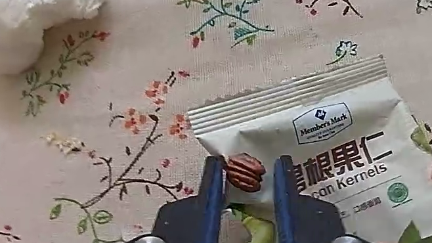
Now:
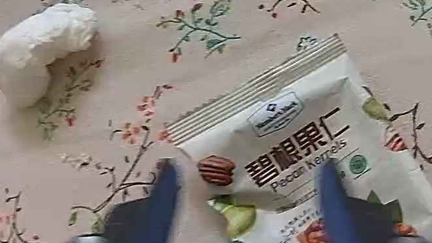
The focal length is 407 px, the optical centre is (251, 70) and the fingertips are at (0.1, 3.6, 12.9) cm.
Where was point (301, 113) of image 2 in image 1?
[347, 129]
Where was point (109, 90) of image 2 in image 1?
[113, 69]
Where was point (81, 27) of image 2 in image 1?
out of view
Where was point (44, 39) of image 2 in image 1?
out of view
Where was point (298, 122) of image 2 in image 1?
[341, 138]
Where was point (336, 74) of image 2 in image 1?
[385, 94]
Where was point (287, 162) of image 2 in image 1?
[317, 177]
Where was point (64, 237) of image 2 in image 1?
[42, 232]
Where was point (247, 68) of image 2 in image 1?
[279, 66]
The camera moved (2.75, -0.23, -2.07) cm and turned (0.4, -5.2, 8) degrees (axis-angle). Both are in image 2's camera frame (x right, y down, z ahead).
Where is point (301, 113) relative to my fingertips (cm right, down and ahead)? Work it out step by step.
Match in image 1: (347, 129)
Lens distortion: small
Without the rotation = (347, 129) rotated by (-0.4, 5.2, -8) degrees = (395, 117)
Shift in x = 395 − 301 = 94 px
Pixels from centre = 395 − 251 = 144 px
Depth = (focal length × move right − pixels from centre × move ahead) ÷ shift = (407 × 2.75 − 144 × (-2.07)) ÷ 94 = (1119.25 − (-298.08)) ÷ 94 = 1417.33 ÷ 94 = 15.1 cm
Right of the camera = (x − centre x) × depth ÷ focal length = (301 − 251) × 15.1 ÷ 407 = 1.9 cm
Down from the camera = (y − centre y) × depth ÷ focal length = (113 − 70) × 15.1 ÷ 407 = 1.6 cm
Offset = (right, down, depth) − fingertips = (1.9, 1.6, 15.1) − (0.1, 3.6, 12.9) = (1.8, -2.0, 2.2) cm
Between the fingers? no
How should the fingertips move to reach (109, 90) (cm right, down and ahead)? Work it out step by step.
Match in image 1: (113, 69)
Lens distortion: small
Without the rotation = (113, 69) rotated by (-0.4, 5.2, -8) degrees = (154, 88)
Shift in x = 154 − 109 = 45 px
Pixels from centre = 154 − 251 = -97 px
Depth = (focal length × move right − pixels from centre × move ahead) ÷ shift = (407 × 2.75 − (-97) × (-2.07)) ÷ 45 = (1119.25 − 200.79) ÷ 45 = 918.46 ÷ 45 = 20.4 cm
Right of the camera ≈ -7.4 cm
Down from the camera ≈ 1.1 cm
Offset = (right, down, depth) − fingertips = (-7.4, 1.1, 20.4) − (0.1, 3.6, 12.9) = (-7.5, -2.5, 7.5) cm
Between the fingers? no
